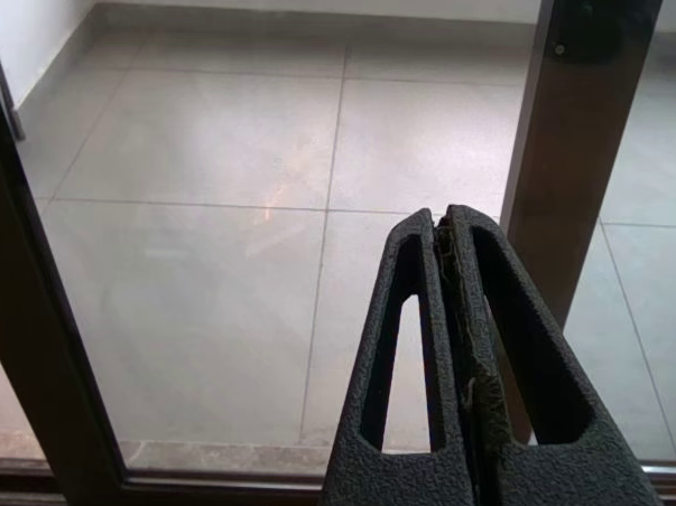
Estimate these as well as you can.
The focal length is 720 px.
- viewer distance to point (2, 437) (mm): 1164
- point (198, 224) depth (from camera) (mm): 691
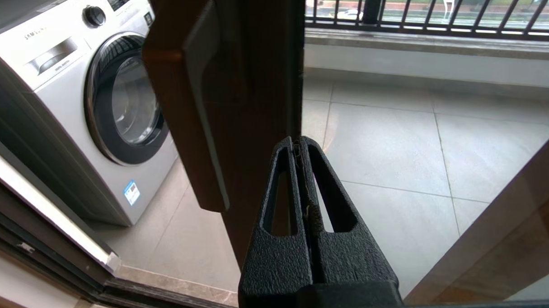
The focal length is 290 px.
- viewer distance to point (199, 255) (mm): 1161
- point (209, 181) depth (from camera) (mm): 160
